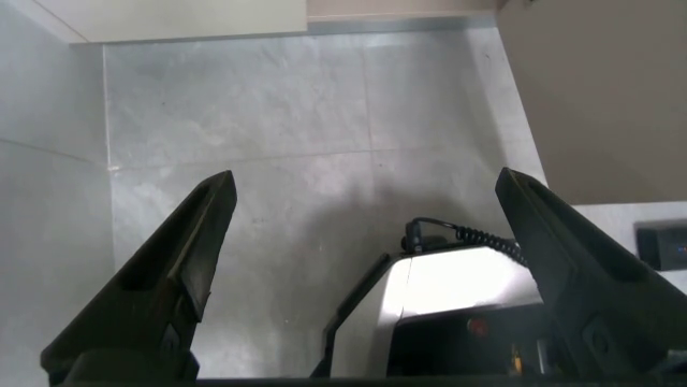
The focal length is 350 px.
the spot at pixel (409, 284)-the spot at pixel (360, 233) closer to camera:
the spot at pixel (409, 284)
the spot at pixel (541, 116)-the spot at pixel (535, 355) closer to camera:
the spot at pixel (535, 355)
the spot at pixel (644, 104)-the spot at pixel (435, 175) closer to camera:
the spot at pixel (644, 104)
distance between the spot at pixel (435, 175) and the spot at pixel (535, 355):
15.4 in
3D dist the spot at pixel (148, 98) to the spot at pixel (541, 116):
30.7 in
